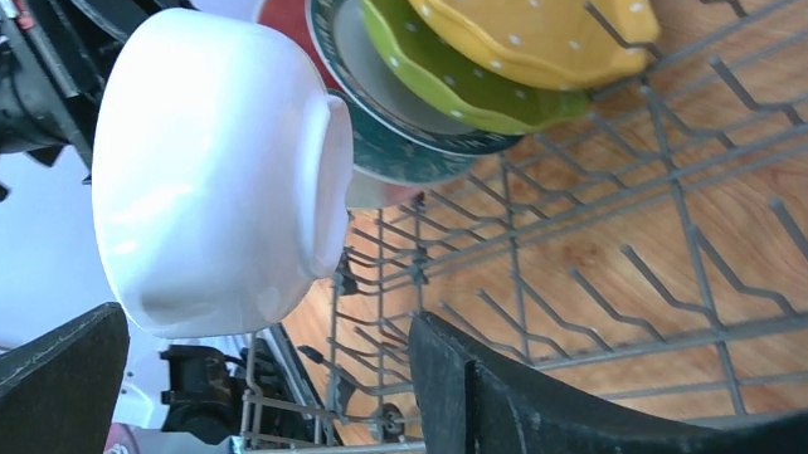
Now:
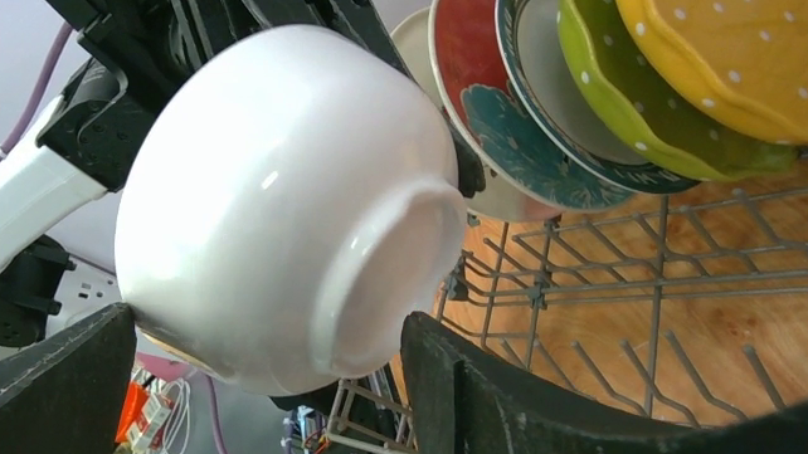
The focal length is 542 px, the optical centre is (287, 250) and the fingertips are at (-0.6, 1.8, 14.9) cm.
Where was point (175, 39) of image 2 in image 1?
[2, 89]
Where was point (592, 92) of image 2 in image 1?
[404, 74]
